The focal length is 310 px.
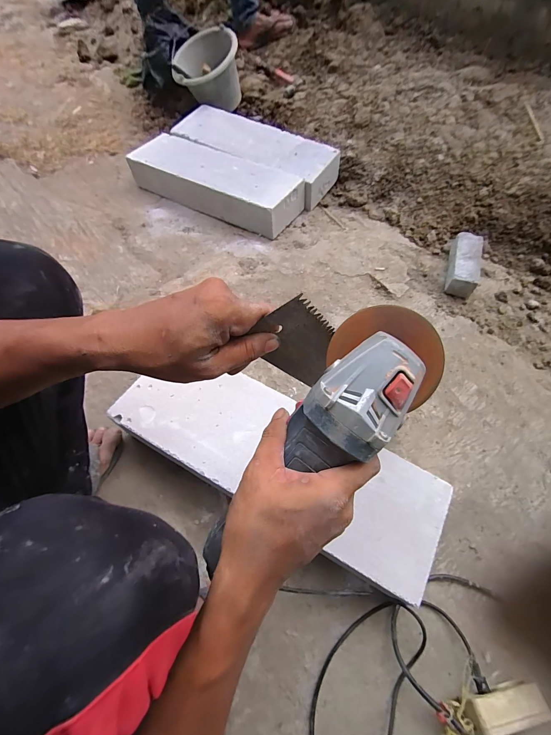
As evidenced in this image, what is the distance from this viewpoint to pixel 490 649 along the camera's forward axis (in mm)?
429

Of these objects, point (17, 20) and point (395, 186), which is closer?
point (395, 186)

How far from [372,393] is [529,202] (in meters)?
1.091

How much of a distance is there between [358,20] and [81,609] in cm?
196.8

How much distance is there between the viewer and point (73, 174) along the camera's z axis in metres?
1.207

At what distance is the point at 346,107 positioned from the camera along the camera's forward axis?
3.811 feet

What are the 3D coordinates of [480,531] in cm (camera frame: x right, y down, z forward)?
(39.6, 31.8, 53.8)

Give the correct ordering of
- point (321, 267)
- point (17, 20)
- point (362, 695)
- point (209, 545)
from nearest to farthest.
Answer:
point (209, 545), point (362, 695), point (321, 267), point (17, 20)

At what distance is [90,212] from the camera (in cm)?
108.7

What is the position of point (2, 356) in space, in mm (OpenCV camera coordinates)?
(-204, -6, 247)

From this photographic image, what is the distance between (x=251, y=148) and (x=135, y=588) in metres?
1.275

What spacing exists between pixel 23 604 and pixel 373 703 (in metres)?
0.541

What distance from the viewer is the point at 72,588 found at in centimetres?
13.8

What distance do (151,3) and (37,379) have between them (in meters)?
1.781

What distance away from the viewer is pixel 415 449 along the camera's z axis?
2.062 ft

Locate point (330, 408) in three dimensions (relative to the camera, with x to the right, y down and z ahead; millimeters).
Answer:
(40, 30, 210)

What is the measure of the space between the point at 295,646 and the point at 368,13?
207.1 centimetres

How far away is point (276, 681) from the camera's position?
1.382 ft

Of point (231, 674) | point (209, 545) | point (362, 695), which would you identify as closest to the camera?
point (231, 674)

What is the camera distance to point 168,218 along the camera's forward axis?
1.079 metres

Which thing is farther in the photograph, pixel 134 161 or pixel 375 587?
pixel 134 161

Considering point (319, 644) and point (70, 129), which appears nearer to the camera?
point (319, 644)

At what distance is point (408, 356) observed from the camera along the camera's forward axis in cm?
21.7
